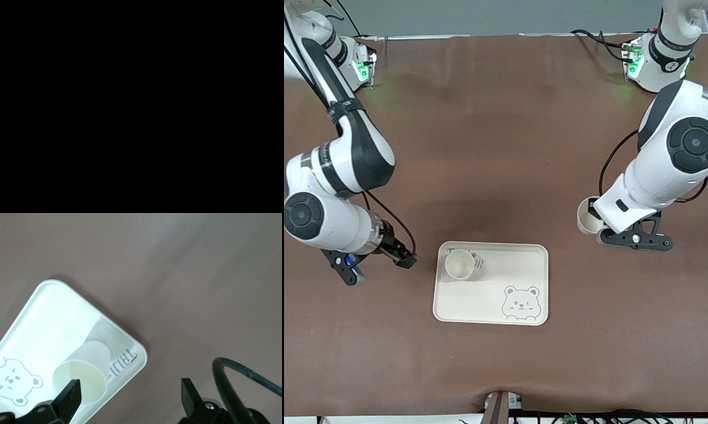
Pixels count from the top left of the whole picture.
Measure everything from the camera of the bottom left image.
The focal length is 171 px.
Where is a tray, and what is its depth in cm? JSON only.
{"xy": [48, 323], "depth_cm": 29.3}
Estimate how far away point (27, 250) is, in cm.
26.1
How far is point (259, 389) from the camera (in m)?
0.33
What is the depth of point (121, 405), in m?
0.35
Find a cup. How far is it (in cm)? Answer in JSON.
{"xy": [84, 377], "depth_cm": 26.7}
